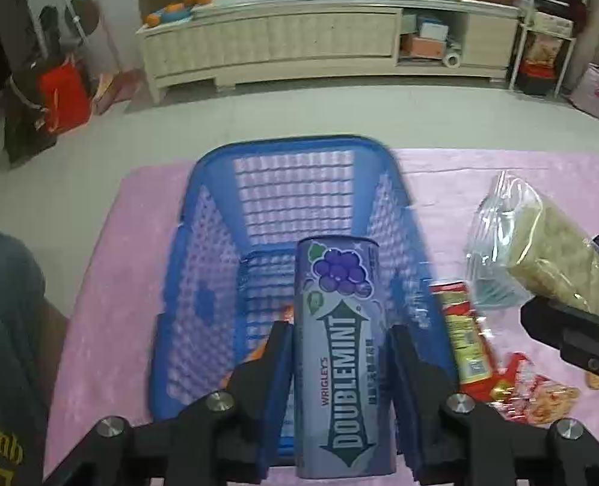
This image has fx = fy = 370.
The spot at pixel (39, 77) is it farther from camera than the spot at pixel (542, 217)? (yes/no)
Answer:
Yes.
Please compute the straight-line distance between the spot at pixel (214, 484) and the spot at pixel (142, 280).
Answer:
0.378 meters.
Is distance camera to the spot at pixel (183, 387) smaller than 0.1 meters? (yes/no)
Answer:
No.
What depth does the camera see the spot at pixel (222, 214) at?
Answer:
0.353 meters.
I want to know how far the spot at pixel (222, 214) is from the spot at pixel (39, 77).
Answer:
1.666 meters.
distance camera the spot at pixel (214, 484)
Answer:
0.057 meters.
